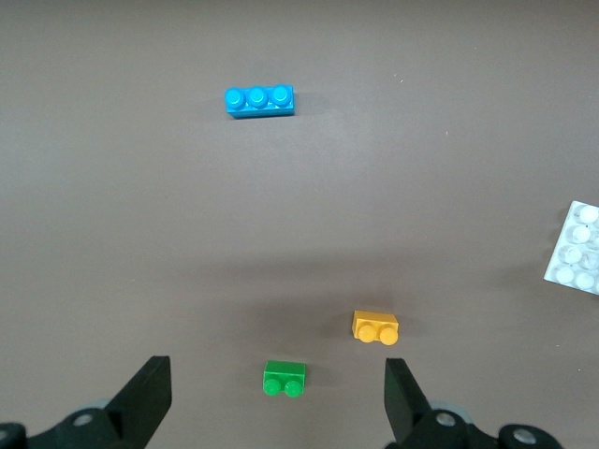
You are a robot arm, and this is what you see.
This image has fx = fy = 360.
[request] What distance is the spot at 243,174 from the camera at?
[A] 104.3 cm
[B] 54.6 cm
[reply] B
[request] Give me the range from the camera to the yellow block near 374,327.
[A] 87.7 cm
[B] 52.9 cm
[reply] B
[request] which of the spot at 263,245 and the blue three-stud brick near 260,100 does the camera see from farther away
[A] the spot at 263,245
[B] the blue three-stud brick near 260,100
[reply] A
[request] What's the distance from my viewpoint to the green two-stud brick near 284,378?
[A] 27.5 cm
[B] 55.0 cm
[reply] B
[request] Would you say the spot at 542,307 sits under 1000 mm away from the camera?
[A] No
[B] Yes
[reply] B
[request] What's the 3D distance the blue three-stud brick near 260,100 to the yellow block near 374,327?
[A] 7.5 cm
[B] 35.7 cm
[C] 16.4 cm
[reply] B
